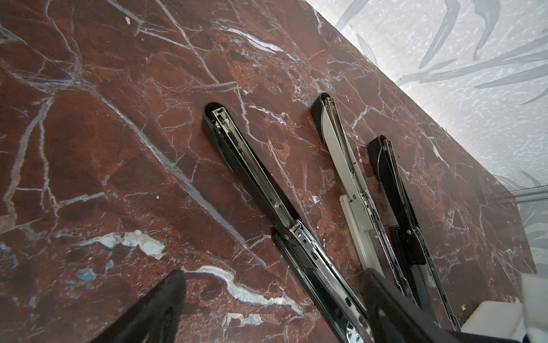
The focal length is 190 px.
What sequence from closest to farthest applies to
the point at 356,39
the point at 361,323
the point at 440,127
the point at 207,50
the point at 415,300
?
the point at 361,323, the point at 207,50, the point at 415,300, the point at 356,39, the point at 440,127

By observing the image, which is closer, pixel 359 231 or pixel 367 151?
pixel 359 231

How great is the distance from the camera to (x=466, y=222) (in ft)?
1.37

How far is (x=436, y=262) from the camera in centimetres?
32.7

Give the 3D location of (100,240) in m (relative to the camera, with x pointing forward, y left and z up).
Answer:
(0.144, 0.129, -0.049)

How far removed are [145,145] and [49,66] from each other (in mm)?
94

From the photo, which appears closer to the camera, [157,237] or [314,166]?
[157,237]

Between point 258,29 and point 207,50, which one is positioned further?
point 258,29

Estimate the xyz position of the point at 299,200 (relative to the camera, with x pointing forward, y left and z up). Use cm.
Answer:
(23.7, -3.2, -3.5)

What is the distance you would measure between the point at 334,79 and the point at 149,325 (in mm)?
382

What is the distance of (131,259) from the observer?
14.9 centimetres

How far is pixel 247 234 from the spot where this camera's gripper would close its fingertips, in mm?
105

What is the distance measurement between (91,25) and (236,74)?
5.69 inches

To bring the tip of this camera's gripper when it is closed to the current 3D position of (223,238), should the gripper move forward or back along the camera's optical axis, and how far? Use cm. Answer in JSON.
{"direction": "forward", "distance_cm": 9.0}

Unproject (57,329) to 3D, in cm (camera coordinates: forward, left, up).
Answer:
(12.3, 13.8, -9.5)

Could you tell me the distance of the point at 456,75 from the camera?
44.7 centimetres

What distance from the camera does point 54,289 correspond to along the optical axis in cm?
12.7

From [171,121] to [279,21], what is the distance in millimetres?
258

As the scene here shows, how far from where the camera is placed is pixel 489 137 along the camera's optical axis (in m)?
0.54

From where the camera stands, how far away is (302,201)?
0.24 meters

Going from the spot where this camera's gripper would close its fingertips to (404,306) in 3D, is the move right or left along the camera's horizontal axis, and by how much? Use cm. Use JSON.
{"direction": "right", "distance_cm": 4.7}

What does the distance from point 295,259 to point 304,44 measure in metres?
0.33

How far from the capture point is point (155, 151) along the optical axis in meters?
0.18

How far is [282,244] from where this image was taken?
0.20m

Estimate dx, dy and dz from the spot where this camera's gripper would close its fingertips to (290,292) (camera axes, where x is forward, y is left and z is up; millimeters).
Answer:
(105, -19, -67)

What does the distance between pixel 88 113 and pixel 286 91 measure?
0.22 m

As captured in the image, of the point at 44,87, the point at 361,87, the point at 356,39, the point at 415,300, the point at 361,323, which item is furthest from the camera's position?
the point at 356,39
